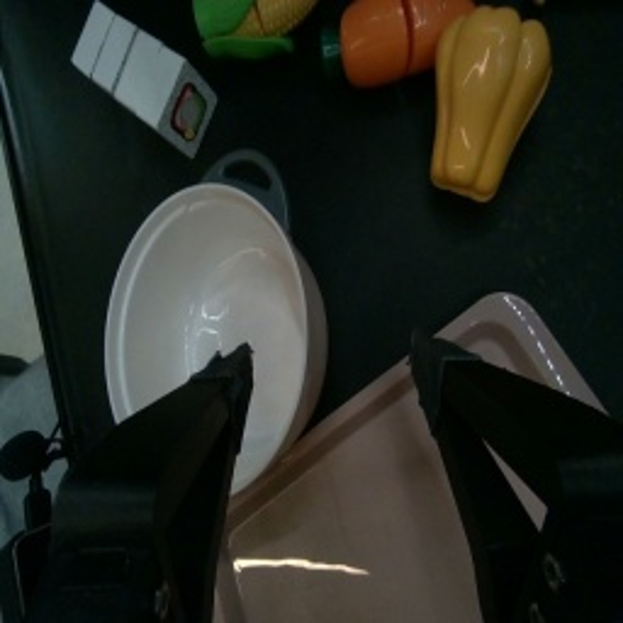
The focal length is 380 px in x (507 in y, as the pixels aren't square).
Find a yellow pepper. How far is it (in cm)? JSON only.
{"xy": [495, 69], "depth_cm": 16.5}
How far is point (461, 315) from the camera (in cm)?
18.5
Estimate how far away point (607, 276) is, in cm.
17.7
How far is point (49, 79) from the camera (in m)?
0.310
